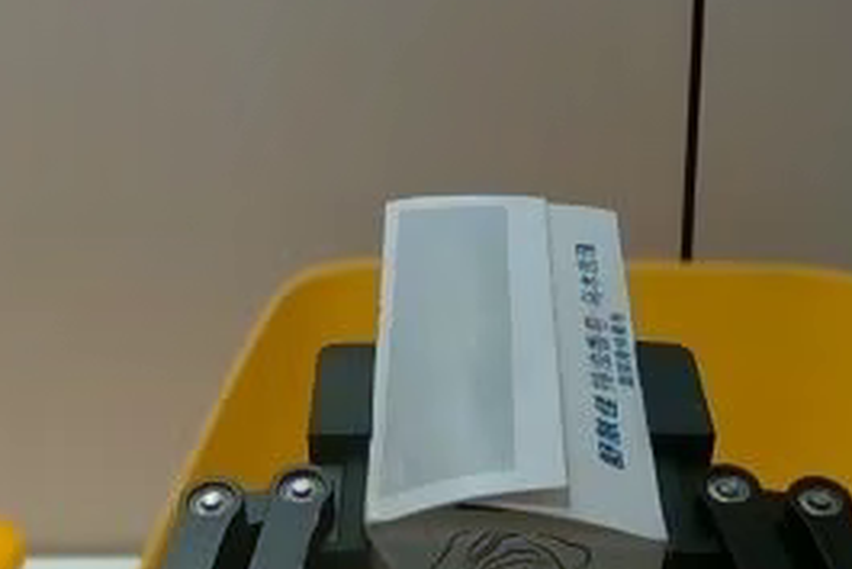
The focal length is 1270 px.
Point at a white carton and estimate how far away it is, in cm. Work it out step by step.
Location: (512, 496)
Endpoints: (375, 428), (645, 421)
Apparent size = √((645 - 375)² + (428 - 421)²) = 270 px
True size ≈ 3.3 cm
Depth = focal length × true size / apparent size = 1270 × 3.3 / 270 = 15.5 cm
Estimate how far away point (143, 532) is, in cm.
47.3
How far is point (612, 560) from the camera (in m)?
0.15
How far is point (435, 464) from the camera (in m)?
0.15
